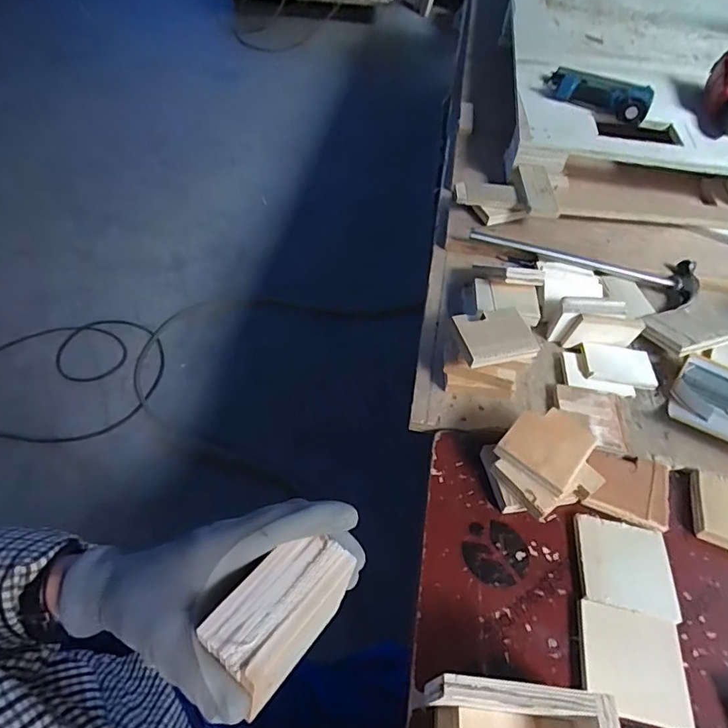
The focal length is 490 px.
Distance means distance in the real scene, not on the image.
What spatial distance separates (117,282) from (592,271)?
55.67 inches

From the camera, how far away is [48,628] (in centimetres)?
31.5

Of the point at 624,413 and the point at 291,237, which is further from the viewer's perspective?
the point at 291,237

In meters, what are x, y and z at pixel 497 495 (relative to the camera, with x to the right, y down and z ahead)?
(0.148, 0.146, 0.541)

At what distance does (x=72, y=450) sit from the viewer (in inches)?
47.16

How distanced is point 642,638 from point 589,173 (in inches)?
31.91

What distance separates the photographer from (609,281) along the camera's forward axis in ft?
2.484

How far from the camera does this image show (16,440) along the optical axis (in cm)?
118.0

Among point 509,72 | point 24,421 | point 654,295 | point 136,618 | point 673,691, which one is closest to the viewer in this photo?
point 136,618

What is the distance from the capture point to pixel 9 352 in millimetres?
1290

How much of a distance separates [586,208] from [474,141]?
0.952ft

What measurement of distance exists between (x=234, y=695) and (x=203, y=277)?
1544mm

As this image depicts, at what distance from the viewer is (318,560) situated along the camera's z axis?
306mm

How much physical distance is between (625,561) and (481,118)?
2.956 ft

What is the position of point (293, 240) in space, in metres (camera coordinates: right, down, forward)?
(-0.239, -0.419, 1.667)

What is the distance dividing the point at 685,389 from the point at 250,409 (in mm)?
1005

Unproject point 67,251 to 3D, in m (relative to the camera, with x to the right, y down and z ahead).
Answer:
(-0.936, -0.355, 1.538)

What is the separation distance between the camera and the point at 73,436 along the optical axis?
1.217 metres

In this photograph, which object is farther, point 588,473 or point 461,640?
point 588,473

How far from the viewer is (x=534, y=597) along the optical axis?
490 millimetres

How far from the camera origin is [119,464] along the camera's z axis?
120.9cm

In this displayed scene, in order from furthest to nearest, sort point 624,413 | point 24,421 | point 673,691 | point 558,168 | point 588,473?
1. point 24,421
2. point 558,168
3. point 624,413
4. point 588,473
5. point 673,691

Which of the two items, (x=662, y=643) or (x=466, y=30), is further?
(x=466, y=30)
